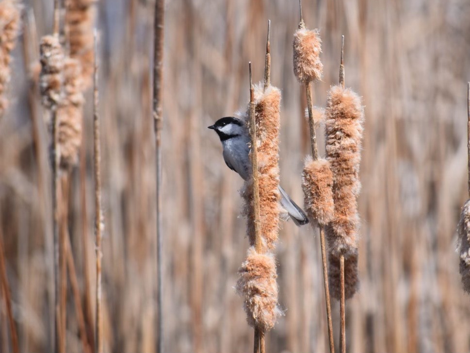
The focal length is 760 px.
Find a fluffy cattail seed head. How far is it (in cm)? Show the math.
Position in the image: (344, 167)
Opposite edges: (344, 88), (344, 253)
Size in pixels = 253 - 88 = 165 px
Physical size ≈ 14.8 cm
Depth = focal length · physical size / size in pixels = 760 · 14.8 / 165 = 68.2 cm
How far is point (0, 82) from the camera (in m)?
0.766
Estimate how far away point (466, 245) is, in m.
0.663
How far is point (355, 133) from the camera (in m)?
0.676
